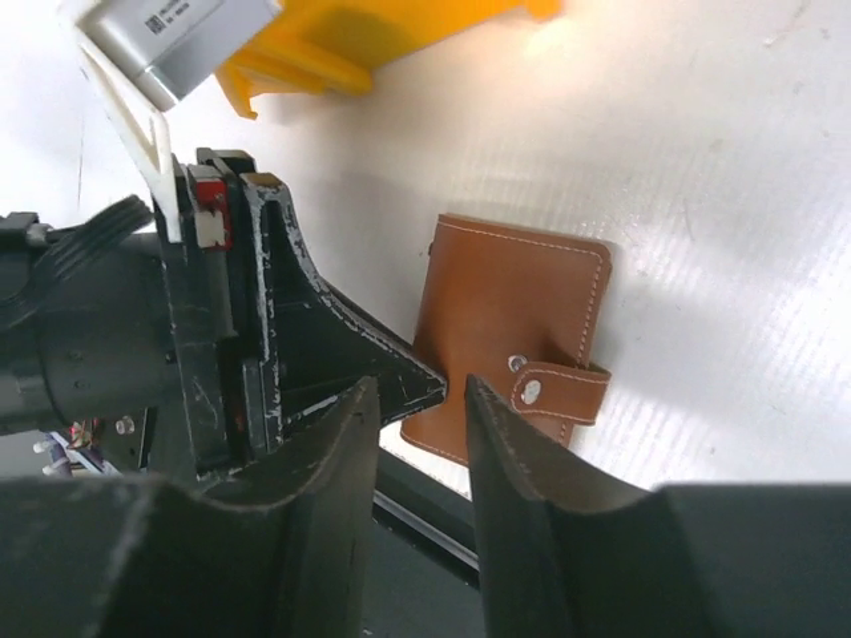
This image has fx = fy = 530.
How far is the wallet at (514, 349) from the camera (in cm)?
22.5
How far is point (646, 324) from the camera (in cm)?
19.8
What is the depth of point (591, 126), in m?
0.199
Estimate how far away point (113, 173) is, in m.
0.352
